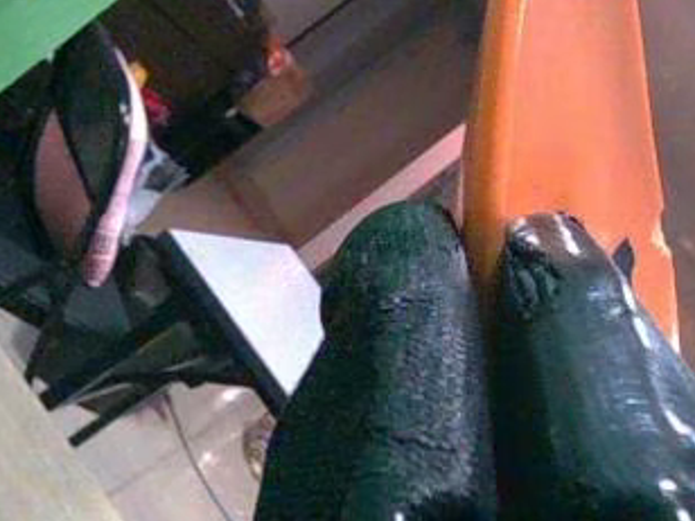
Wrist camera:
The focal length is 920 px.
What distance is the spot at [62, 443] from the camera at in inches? 20.0
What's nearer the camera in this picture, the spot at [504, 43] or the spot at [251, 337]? spot at [504, 43]
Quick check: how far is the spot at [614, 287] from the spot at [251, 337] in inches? 36.5
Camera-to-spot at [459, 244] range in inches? 3.3
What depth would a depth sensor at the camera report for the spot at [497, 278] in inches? 3.3
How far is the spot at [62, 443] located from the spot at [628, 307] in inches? 18.7
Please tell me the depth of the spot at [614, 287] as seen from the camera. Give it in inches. 3.1
